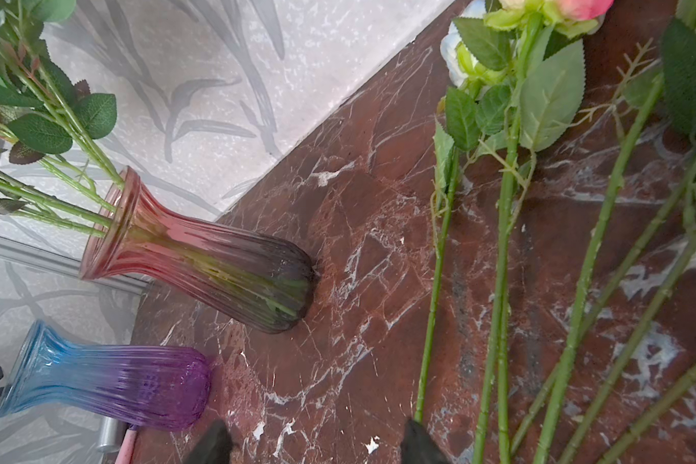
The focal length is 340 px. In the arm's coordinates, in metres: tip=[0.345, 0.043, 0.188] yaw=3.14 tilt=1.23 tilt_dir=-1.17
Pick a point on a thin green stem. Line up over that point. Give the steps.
Thin green stem: at (565, 366)
Spot straight below the gripper: (530, 459)
Error right in the image ~ 0.032 m
Error up in the image ~ 0.039 m
Image right, in the arm's axes = (cos(yaw), sin(yaw)) = (cos(3.14), sin(3.14)) = (-1.000, 0.002)
Image up, in the arm's axes = (-sin(yaw), cos(yaw)) = (-0.002, -1.000)
Move = error right * image right + error up * image up = 0.032 * (-1.000, 0.002) + 0.039 * (-0.002, -1.000) = (-0.032, -0.039) m
New position = tip + move = (0.345, 0.043) + (-0.032, -0.039) = (0.313, 0.004) m
Distance to move = sqrt((-0.032)**2 + (-0.039)**2) = 0.050 m
Already lined up (within 0.02 m)? 0.050 >= 0.02, so no
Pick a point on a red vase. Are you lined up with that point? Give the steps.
Red vase: at (246, 272)
Spot straight below the gripper: (530, 459)
Error right in the image ~ -0.200 m
Error up in the image ~ 0.159 m
Image right, in the arm's axes = (cos(yaw), sin(yaw)) = (cos(3.14), sin(3.14)) = (-1.000, 0.002)
Image up, in the arm's axes = (-sin(yaw), cos(yaw)) = (-0.002, -1.000)
Move = error right * image right + error up * image up = -0.200 * (-1.000, 0.002) + 0.159 * (-0.002, -1.000) = (0.200, -0.159) m
New position = tip + move = (0.345, 0.043) + (0.200, -0.159) = (0.545, -0.116) m
Distance to move = sqrt(0.200**2 + (-0.159)**2) = 0.256 m
Lined up (within 0.02 m)? 0.256 >= 0.02, so no
